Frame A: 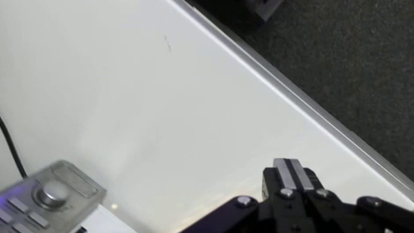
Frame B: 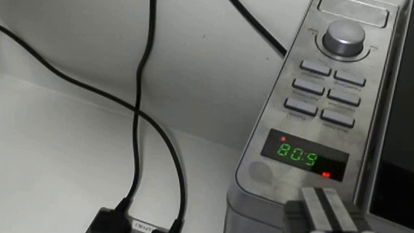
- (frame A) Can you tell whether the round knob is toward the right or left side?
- left
